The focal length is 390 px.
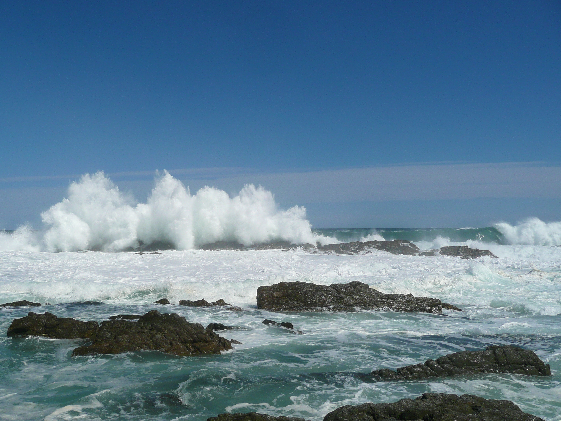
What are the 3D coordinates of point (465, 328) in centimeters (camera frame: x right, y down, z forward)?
(412, 264, 879)

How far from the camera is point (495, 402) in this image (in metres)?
4.13

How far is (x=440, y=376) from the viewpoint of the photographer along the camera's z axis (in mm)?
5541

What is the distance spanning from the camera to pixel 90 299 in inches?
464

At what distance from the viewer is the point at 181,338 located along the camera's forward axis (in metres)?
7.00

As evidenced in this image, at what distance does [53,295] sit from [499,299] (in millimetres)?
13504

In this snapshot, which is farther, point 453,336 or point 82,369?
point 453,336

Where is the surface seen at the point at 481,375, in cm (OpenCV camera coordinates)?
(286, 236, 561)

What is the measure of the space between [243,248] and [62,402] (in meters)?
23.7

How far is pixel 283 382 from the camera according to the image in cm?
559

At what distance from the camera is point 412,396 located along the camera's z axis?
484cm

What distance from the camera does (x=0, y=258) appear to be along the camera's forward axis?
18.3m

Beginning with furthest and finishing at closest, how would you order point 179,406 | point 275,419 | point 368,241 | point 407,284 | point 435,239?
point 435,239 > point 368,241 > point 407,284 > point 179,406 > point 275,419

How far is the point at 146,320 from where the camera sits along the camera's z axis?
24.8ft

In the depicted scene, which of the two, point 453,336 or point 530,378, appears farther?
point 453,336

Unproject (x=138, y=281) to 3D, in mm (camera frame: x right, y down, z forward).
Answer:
(-4916, 2451, 13448)

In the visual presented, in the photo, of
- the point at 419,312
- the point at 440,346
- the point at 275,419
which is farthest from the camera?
the point at 419,312

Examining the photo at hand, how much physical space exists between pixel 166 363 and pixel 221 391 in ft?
4.98

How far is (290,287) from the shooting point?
11.2 meters

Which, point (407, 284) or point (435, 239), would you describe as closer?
point (407, 284)

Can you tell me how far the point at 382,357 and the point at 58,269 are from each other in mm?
13725

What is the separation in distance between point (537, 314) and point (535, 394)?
6298mm

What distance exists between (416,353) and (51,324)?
711 centimetres
